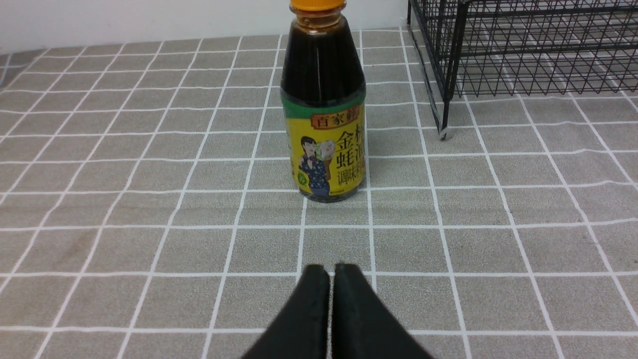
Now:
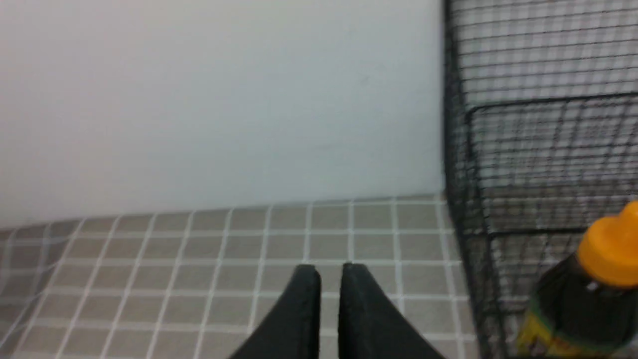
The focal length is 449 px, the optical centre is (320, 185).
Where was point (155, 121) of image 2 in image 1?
out of view
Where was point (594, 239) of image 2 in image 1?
out of view
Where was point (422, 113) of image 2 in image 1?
out of view
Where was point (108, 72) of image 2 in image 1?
out of view
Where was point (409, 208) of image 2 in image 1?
[373, 36]
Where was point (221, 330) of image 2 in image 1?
[189, 107]
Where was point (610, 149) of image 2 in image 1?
out of view
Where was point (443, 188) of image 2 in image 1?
[404, 24]
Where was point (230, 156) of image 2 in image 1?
out of view
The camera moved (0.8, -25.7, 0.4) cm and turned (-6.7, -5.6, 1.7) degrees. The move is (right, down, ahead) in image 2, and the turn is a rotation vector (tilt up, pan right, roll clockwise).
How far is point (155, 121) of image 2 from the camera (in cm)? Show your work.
Match in image 1: out of view, so can't triangulate
Depth: about 42.6 cm
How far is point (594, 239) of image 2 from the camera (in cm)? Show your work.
Match in image 1: out of view, so can't triangulate
Depth: about 21.8 cm
